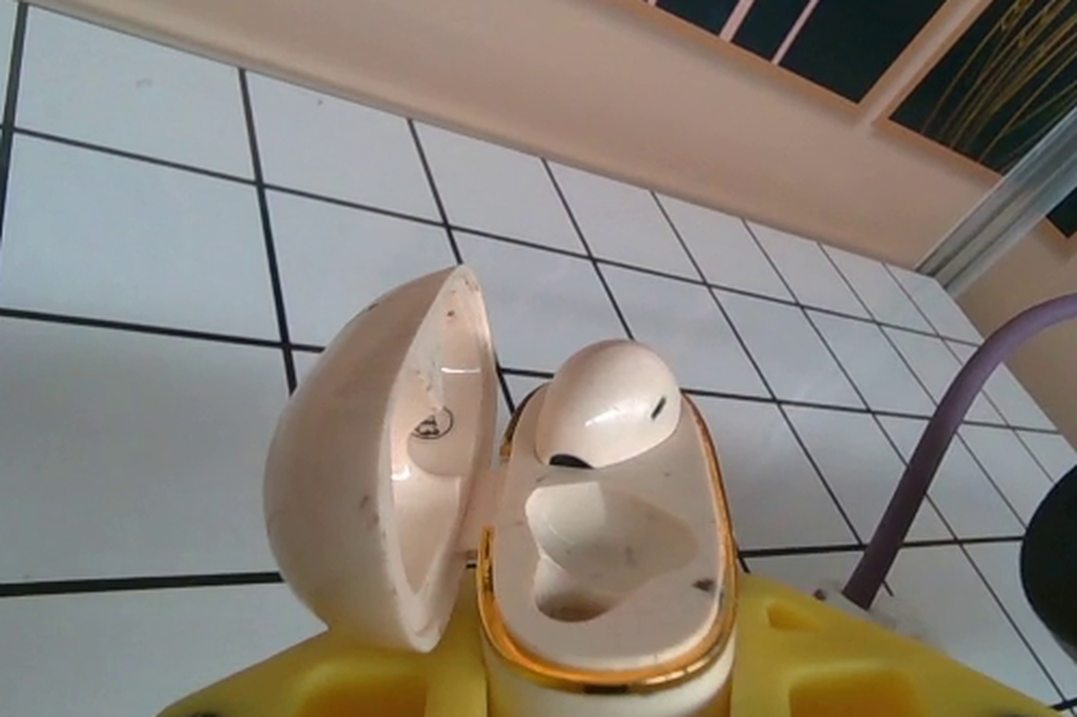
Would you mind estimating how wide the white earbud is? 1.5cm
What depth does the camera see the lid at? 6.3cm
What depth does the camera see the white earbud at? 9.0cm
